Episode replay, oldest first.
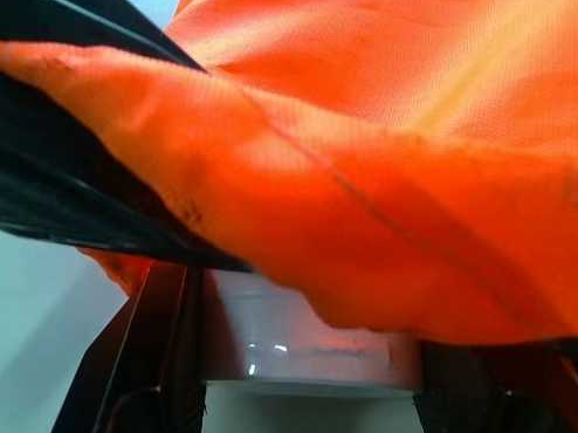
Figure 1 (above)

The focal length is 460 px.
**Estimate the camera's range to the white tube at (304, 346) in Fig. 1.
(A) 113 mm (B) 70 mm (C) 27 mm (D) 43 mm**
(B) 70 mm

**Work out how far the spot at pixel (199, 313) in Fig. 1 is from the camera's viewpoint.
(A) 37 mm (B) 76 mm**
(B) 76 mm

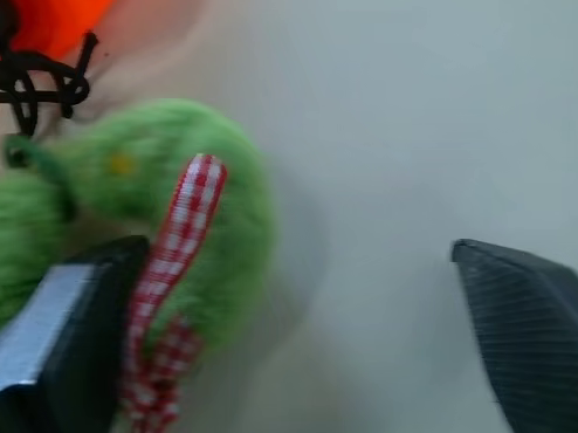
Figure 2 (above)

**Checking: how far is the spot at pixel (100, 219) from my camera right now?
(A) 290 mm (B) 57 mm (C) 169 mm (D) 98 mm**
(D) 98 mm

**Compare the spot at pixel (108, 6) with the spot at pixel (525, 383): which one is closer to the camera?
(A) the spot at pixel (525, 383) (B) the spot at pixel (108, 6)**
(A) the spot at pixel (525, 383)

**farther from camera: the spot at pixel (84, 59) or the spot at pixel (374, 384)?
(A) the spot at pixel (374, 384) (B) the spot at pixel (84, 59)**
(B) the spot at pixel (84, 59)

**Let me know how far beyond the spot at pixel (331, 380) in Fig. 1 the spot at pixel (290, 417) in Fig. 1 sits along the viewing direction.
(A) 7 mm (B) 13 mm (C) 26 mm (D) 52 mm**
(C) 26 mm

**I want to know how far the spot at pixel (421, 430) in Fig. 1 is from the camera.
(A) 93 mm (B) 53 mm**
(A) 93 mm

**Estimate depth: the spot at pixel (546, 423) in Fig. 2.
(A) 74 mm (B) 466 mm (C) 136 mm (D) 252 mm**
(A) 74 mm

